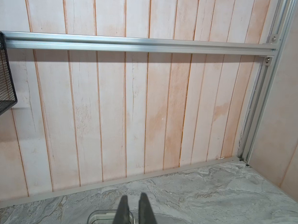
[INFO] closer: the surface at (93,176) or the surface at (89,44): The surface at (89,44).
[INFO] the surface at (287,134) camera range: 55.5 cm.
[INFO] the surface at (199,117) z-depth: 56.0 cm.
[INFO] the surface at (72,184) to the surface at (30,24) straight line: 40.8 cm.
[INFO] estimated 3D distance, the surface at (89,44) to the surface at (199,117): 39.9 cm.
